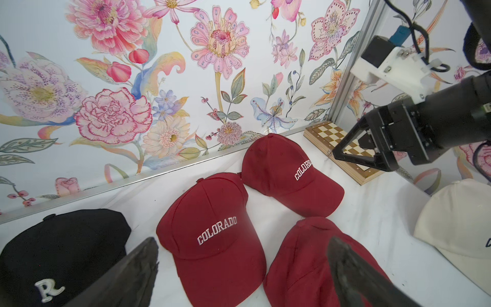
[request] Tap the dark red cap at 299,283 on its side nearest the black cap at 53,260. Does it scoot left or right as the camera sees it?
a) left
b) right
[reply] b
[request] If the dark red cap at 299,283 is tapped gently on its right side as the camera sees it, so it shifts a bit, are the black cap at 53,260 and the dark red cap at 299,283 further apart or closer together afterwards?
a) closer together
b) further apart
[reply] a
